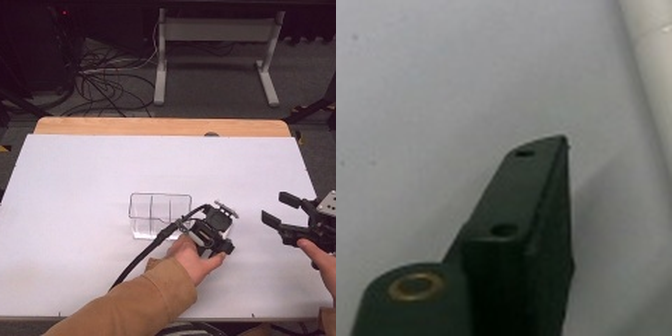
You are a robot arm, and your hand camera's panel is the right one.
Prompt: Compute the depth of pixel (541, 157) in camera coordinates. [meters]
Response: 0.093 meters

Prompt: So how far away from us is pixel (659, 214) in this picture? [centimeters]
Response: 11.0 centimeters

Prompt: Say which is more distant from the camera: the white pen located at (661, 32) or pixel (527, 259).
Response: the white pen located at (661, 32)

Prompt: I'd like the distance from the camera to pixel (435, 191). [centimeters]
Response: 12.0 centimeters

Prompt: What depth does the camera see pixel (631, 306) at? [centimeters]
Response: 10.7 centimeters

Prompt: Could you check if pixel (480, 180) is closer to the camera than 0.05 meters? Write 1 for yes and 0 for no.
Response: 0

